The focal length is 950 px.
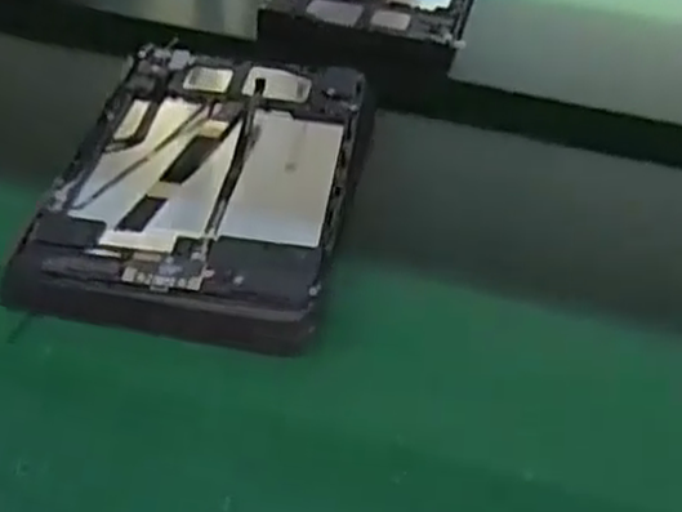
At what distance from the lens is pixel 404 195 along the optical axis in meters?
0.650

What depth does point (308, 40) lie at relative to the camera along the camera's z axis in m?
0.722

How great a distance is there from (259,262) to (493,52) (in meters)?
0.532

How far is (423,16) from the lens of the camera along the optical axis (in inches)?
28.69

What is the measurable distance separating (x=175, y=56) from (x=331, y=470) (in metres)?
0.328

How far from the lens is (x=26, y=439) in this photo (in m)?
0.404

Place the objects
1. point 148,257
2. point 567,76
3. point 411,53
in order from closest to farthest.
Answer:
point 148,257
point 411,53
point 567,76

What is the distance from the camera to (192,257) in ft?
1.538

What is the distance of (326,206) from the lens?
511 mm

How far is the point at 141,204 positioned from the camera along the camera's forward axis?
1.655ft

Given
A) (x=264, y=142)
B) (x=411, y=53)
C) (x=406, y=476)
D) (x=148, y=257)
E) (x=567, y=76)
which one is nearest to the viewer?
(x=406, y=476)

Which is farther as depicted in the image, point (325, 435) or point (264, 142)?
point (264, 142)

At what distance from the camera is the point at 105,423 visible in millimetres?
416

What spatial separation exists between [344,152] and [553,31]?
0.434 m

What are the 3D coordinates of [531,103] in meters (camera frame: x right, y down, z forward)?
(0.147, -0.118, 0.726)

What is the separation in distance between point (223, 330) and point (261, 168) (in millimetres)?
124

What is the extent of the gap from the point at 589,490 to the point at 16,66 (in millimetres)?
491

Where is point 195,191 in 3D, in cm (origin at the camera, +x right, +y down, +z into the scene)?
(-8.0, -3.5, 52.0)

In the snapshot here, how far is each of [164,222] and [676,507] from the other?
0.283 metres

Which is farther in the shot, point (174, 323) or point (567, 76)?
point (567, 76)

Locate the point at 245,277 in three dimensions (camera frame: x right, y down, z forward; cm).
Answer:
(-4.6, 1.1, 46.0)

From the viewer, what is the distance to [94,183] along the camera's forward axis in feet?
1.684
